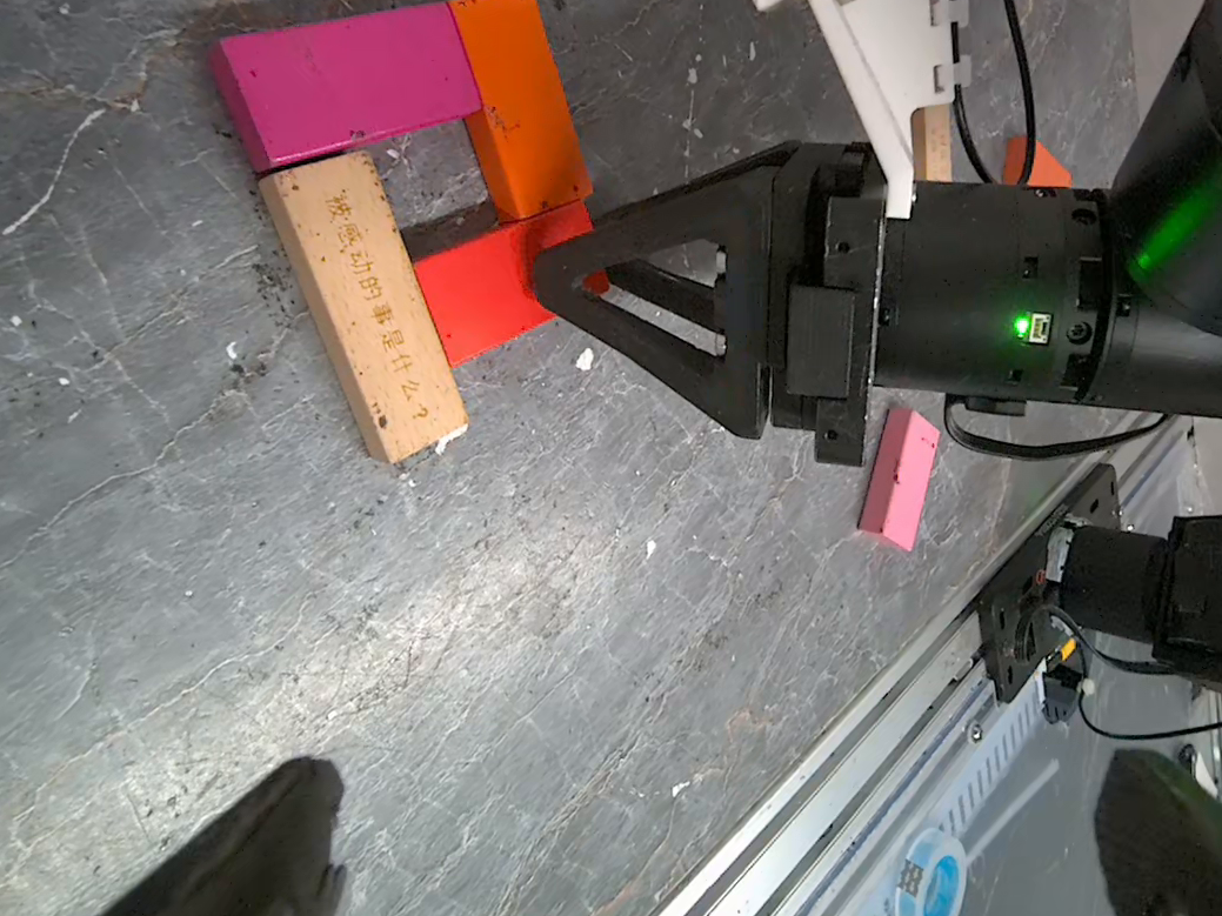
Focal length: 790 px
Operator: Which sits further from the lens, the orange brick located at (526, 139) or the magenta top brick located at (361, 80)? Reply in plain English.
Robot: Given the magenta top brick located at (361, 80) and the orange brick located at (526, 139), the farther one from the lens is the orange brick.
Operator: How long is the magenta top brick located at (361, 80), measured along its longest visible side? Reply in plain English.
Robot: The estimated length of the magenta top brick located at (361, 80) is 6.1 centimetres.
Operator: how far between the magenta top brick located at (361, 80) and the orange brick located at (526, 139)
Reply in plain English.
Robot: The straight-line distance between the magenta top brick located at (361, 80) and the orange brick located at (526, 139) is 4.8 centimetres.
